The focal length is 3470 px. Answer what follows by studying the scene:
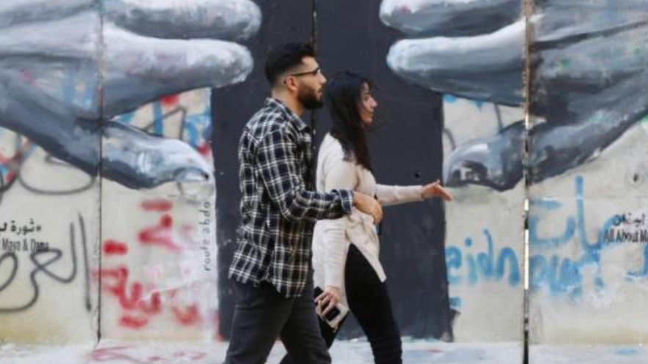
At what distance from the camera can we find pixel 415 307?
1748cm

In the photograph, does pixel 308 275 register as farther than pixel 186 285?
No

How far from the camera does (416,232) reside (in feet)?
57.3

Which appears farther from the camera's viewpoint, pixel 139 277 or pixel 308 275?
pixel 139 277

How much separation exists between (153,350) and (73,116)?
4.22 ft

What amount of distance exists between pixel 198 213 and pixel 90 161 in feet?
2.02

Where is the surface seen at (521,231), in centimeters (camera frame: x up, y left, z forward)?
(-25, -99, 1735)

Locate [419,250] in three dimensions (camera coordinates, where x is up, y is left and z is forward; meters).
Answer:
(-0.35, -0.48, 17.44)

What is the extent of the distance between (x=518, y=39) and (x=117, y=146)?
6.92 feet

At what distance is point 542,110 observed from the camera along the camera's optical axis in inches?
684

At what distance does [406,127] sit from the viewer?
17371 mm

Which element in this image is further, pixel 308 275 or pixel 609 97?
pixel 609 97

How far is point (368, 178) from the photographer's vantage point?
14.1m

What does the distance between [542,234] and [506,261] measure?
225 millimetres

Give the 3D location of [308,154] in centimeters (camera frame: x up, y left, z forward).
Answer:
(10, 6, 1302)

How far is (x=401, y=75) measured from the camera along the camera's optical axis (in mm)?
17385

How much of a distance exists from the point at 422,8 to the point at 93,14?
1.68m

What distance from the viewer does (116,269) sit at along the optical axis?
17607 mm

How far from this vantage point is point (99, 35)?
694 inches

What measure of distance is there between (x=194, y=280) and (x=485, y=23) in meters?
1.96

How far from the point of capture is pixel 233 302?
57.5 feet
